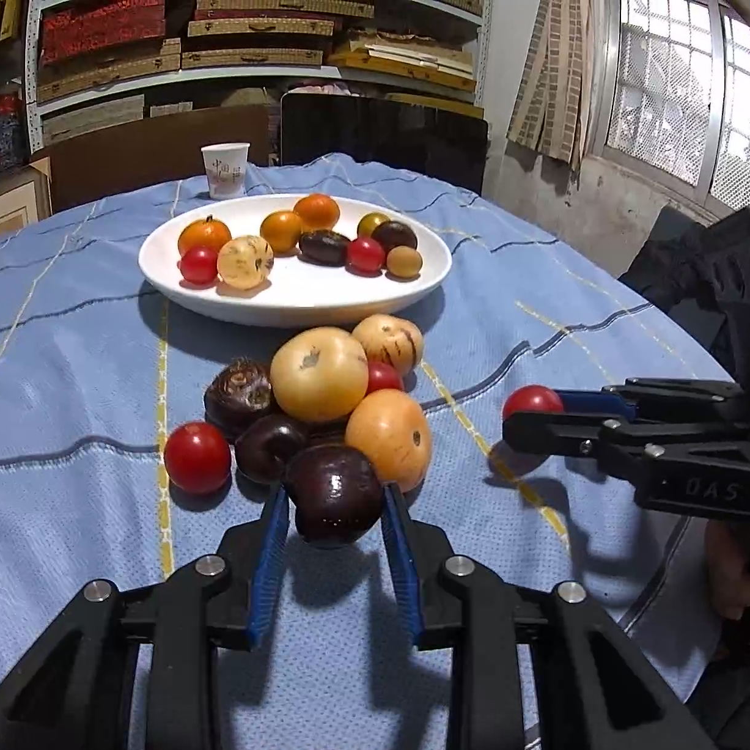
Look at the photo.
> To bring the blue-clothed worktop near x=33, y=489 to the red tomato near x=533, y=401, should the robot move it toward the left or the right side of the image?
right
> Is the dark plum near x=333, y=494 narrow enough to grasp if the fingers open to 0.6 inches? (yes/no)
no
> Depth from the camera, the red tomato near x=533, y=401 as reference: is the dark plum near x=333, y=494 closer or farther?
closer
> From the camera's view, to reach the dark plum near x=333, y=494, which way must the blue-clothed worktop near x=33, y=489 travel horizontally?
right
